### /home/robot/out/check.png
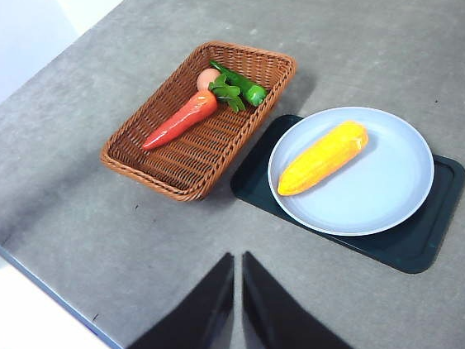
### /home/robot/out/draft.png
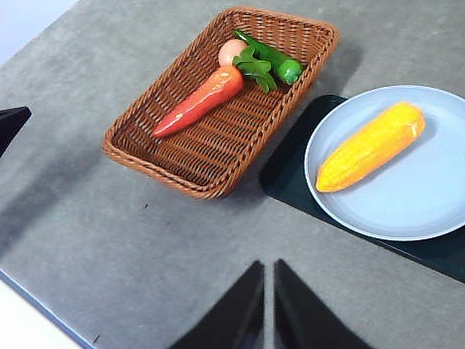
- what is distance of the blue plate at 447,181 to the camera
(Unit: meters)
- Along the camera's viewing axis, the blue plate at 447,181 is 0.443 metres out.
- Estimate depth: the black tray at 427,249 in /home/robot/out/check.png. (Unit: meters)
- The photo places the black tray at 427,249 in /home/robot/out/check.png at a depth of 0.403 metres.
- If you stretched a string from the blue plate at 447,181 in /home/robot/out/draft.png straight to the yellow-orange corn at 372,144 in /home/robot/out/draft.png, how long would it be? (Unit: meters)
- The 3D distance between the blue plate at 447,181 in /home/robot/out/draft.png and the yellow-orange corn at 372,144 in /home/robot/out/draft.png comes to 0.085 metres.
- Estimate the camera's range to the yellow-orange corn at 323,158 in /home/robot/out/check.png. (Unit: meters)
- The scene depth at the yellow-orange corn at 323,158 in /home/robot/out/check.png is 0.459 metres.
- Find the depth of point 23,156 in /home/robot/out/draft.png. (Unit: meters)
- The estimated depth of point 23,156 in /home/robot/out/draft.png from the camera is 0.680 metres.
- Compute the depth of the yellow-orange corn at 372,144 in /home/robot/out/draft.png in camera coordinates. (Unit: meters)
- The yellow-orange corn at 372,144 in /home/robot/out/draft.png is at a depth of 0.451 metres.
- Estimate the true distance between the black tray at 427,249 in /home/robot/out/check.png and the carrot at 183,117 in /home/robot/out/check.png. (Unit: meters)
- The real-world distance between the black tray at 427,249 in /home/robot/out/check.png and the carrot at 183,117 in /home/robot/out/check.png is approximately 0.372 metres.
